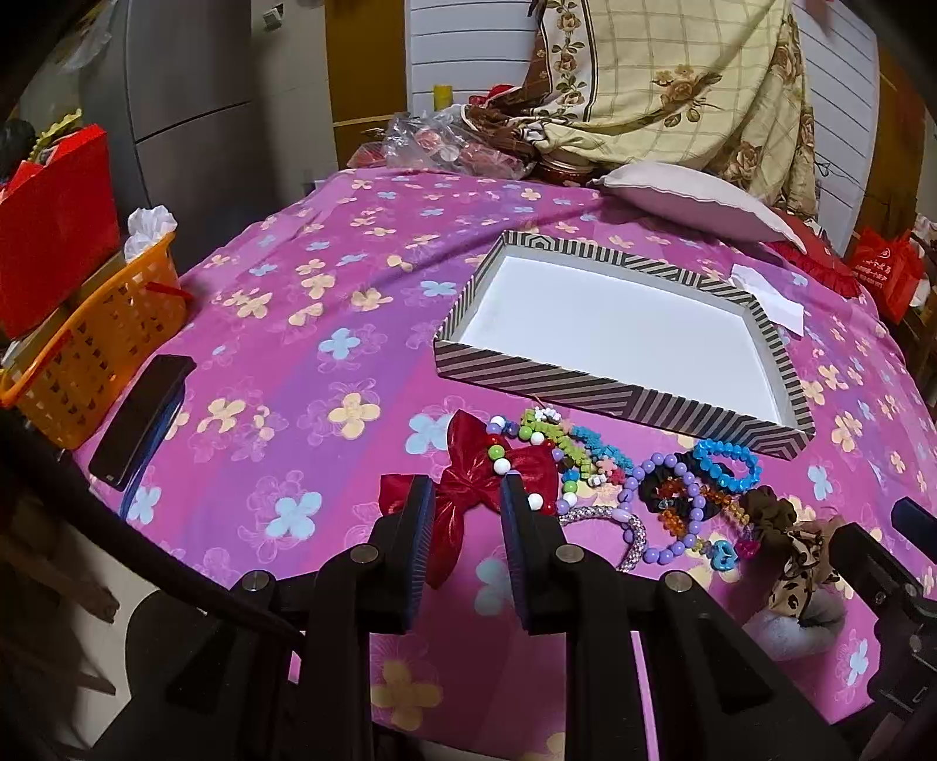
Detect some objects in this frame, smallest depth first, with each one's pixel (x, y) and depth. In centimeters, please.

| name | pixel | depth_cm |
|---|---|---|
| silver braided headband | [633, 555] | 17.4 |
| purple bead bracelet | [693, 484] | 19.7 |
| red bow | [470, 480] | 20.5 |
| blue bead bracelet | [704, 451] | 21.2 |
| striped box lid | [454, 360] | 26.8 |
| white pillow | [703, 201] | 44.5 |

